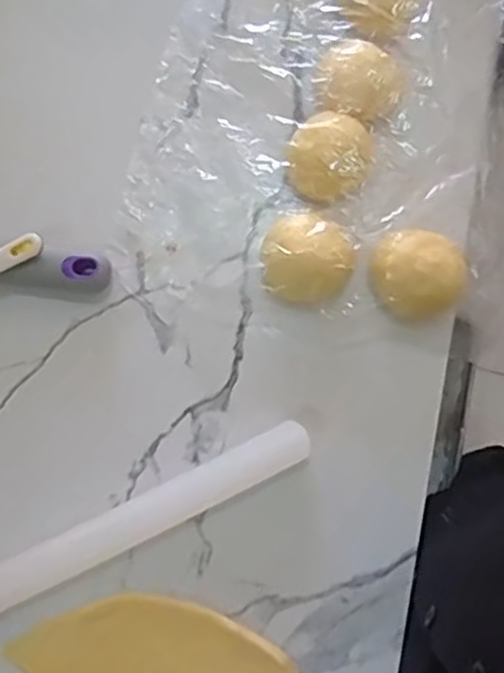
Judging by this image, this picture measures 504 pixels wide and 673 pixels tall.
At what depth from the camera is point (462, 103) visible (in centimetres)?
47.4

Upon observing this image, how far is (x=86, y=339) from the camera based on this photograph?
1.625 feet

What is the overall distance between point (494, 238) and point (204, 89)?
3.321ft

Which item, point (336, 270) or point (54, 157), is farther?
point (54, 157)

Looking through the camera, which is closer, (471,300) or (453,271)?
(453,271)

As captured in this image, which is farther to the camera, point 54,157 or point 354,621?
point 54,157

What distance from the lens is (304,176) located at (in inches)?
19.00

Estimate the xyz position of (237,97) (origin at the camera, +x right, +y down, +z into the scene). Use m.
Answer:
(-0.011, -0.180, 0.514)

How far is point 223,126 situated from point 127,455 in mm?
245

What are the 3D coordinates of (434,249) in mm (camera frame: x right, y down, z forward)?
(121, -58, 465)

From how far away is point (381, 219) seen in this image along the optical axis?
0.470m

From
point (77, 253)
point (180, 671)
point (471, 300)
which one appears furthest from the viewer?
point (471, 300)

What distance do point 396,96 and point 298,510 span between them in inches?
11.36

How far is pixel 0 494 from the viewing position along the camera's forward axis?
475mm

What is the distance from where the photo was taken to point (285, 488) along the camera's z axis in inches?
18.83

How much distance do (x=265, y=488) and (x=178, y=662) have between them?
4.47 inches

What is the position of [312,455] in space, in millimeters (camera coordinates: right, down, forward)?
(40, 78, 483)

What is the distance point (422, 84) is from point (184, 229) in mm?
196

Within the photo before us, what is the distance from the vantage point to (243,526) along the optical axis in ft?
1.552

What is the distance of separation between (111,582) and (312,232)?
25.6 cm

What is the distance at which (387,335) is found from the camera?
488mm

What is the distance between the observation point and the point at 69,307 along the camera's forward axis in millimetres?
497

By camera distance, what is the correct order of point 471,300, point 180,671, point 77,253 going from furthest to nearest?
point 471,300, point 77,253, point 180,671
